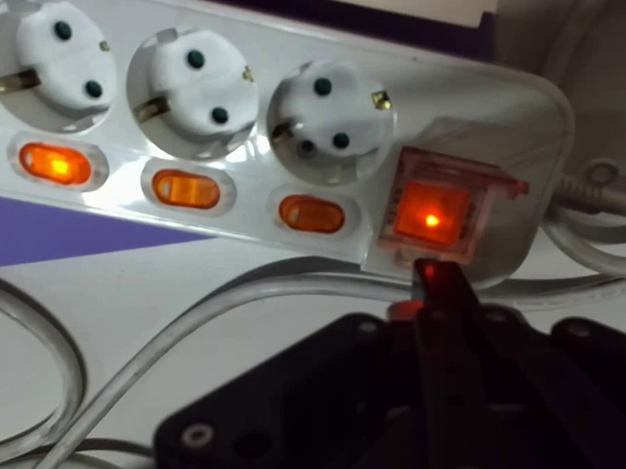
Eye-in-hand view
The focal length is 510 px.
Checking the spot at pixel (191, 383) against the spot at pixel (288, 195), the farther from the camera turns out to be the spot at pixel (191, 383).
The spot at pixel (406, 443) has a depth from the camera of 8.6 cm.
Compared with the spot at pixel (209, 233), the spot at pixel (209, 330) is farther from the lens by 6.0 cm.
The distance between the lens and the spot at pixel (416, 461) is 8.1 cm.
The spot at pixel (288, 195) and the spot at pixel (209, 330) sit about 9.8 cm from each other.
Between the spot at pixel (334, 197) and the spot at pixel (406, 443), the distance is 9.5 cm.
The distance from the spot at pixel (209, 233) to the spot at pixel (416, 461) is 11.6 cm.
